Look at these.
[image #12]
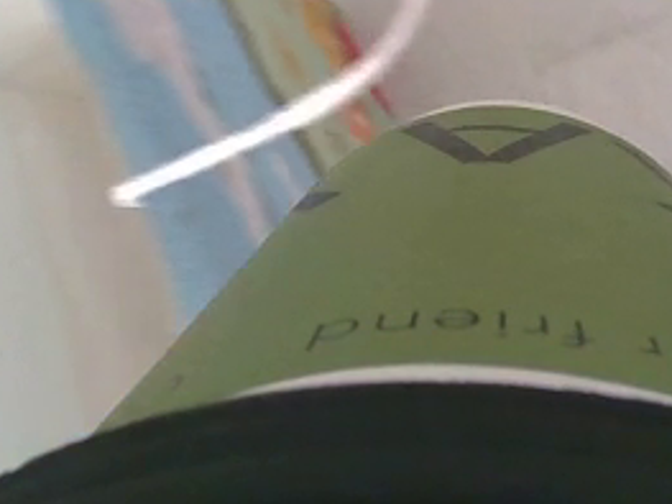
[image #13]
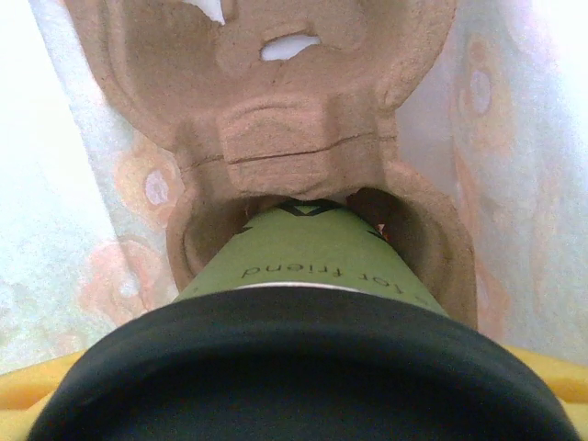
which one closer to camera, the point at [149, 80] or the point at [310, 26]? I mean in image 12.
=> The point at [149, 80]
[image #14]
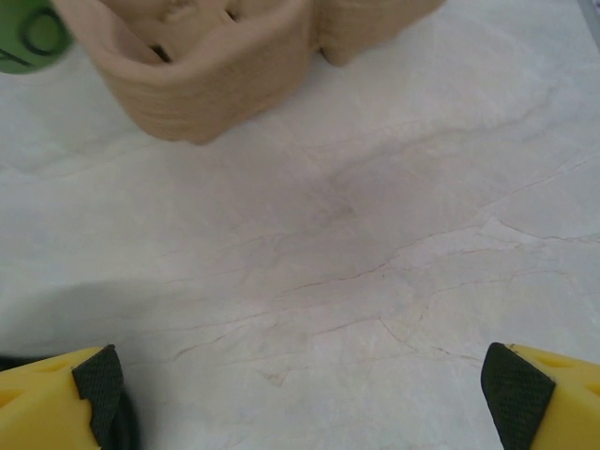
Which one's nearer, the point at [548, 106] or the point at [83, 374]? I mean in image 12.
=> The point at [83, 374]
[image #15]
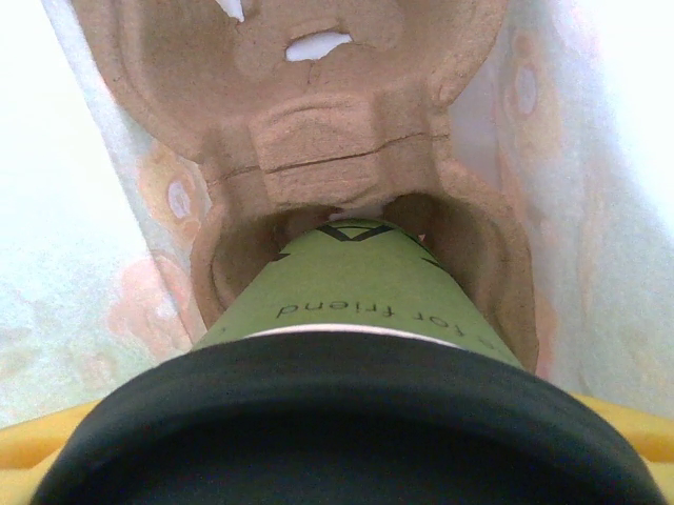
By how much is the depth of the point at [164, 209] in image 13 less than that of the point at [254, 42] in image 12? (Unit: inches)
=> 7 inches
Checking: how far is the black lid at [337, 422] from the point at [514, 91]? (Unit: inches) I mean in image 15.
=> 5 inches
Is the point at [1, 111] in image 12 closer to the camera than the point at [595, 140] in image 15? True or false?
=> False
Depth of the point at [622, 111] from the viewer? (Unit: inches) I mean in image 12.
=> 17 inches
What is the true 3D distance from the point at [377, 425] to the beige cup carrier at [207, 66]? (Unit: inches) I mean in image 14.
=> 7 inches
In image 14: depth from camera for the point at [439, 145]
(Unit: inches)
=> 9 inches
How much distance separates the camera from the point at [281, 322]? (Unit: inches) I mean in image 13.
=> 2 inches
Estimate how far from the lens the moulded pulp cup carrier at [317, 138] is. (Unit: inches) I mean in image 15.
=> 4 inches
